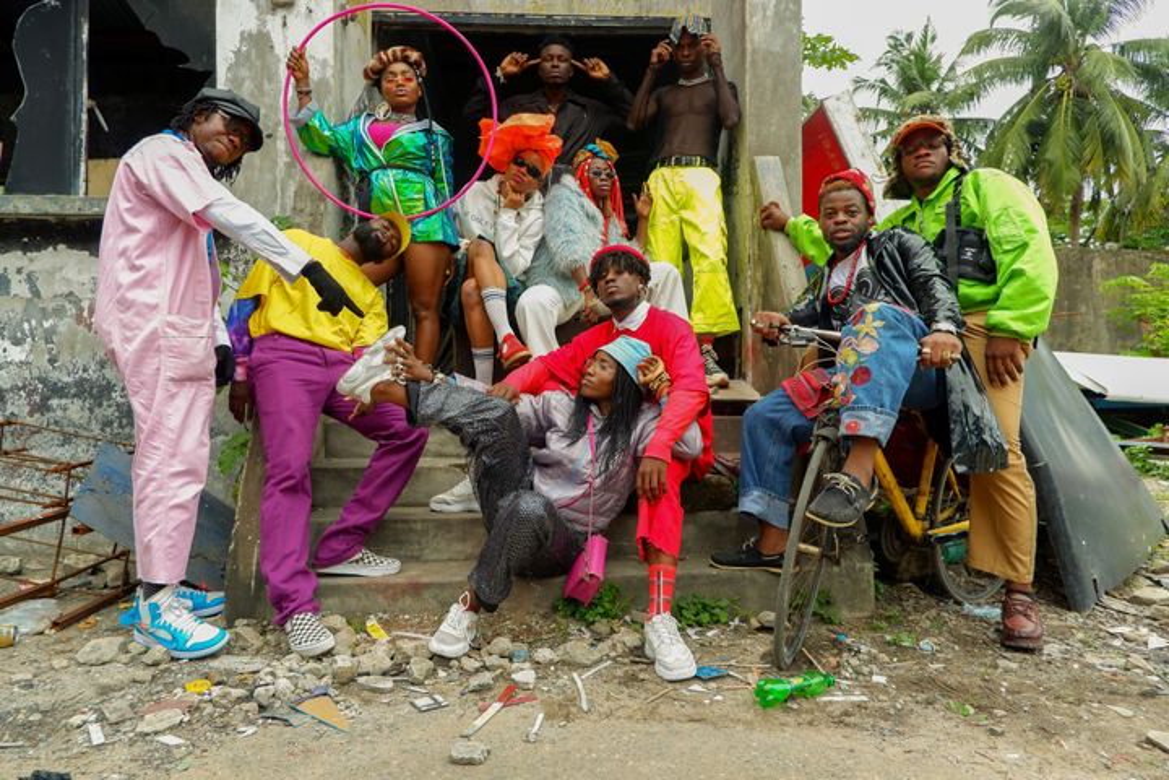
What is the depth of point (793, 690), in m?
3.010
